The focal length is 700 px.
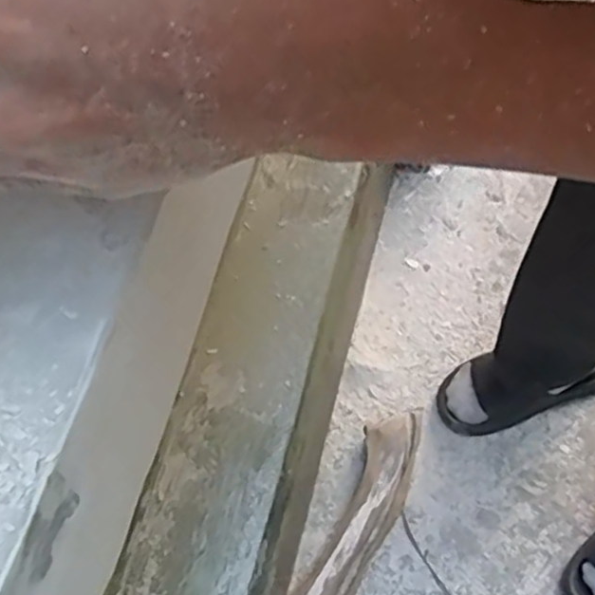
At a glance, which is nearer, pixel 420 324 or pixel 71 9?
pixel 71 9

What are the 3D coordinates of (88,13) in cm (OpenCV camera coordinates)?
(-5.0, -6.6, 19.4)

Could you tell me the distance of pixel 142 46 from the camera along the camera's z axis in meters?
0.198

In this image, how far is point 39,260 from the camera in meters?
0.275

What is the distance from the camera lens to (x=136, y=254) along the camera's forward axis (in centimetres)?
27.3

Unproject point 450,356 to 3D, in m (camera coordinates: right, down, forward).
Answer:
(0.246, 0.102, 1.110)

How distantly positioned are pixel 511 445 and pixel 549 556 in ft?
0.577

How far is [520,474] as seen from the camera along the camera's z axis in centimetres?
98.8

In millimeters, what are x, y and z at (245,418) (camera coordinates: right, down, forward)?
(-39, 97, 538)

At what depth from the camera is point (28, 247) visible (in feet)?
0.917

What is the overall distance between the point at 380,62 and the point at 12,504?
0.171 metres

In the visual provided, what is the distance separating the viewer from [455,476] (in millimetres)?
997

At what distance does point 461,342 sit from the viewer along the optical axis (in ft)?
3.688

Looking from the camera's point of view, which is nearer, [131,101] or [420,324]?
[131,101]

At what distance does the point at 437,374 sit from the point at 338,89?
928mm

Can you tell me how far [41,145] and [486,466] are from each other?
0.918 metres

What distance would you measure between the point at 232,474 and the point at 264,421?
4.8cm

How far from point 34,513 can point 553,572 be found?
2.844 ft

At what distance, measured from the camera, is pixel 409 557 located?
0.928 metres

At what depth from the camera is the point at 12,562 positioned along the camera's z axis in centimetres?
21.1
